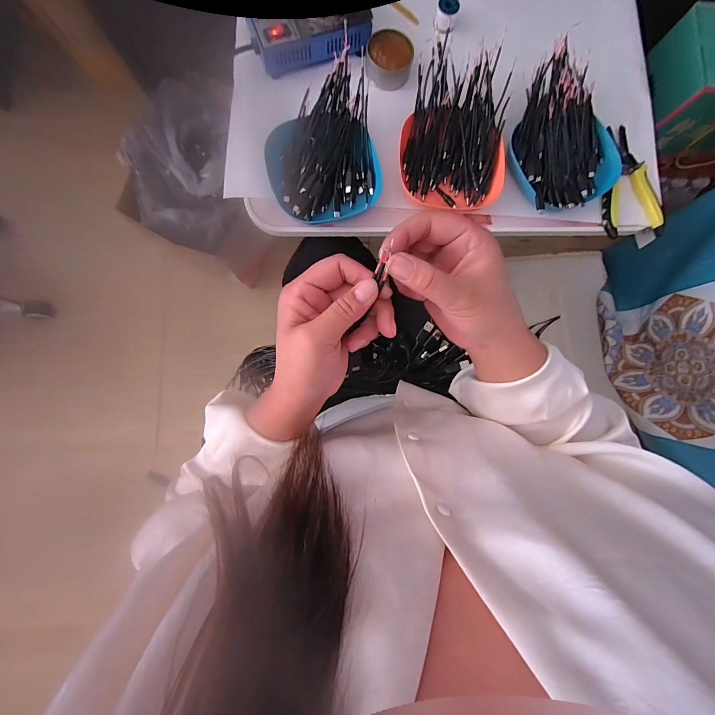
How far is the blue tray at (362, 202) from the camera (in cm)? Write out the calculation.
Edges: (266, 171), (381, 171)
True size across the view: about 14.8 cm
Apparent size = 381 - 266 = 115 px
Focal length: about 310 px
Depth = focal length * true size / apparent size = 310 * 14.8 / 115 = 39.9 cm
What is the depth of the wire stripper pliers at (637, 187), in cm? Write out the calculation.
Edges: (608, 127), (615, 238)
True size across the view: about 15.6 cm
Apparent size = sqrt((615 - 608)^2 + (238 - 127)^2) = 111 px
Depth = focal length * true size / apparent size = 310 * 15.6 / 111 = 43.6 cm
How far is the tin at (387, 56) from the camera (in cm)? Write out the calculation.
Edges: (390, 29), (390, 91)
True size across the view: about 8.4 cm
Apparent size = 91 - 29 = 62 px
Depth = focal length * true size / apparent size = 310 * 8.4 / 62 = 42.0 cm
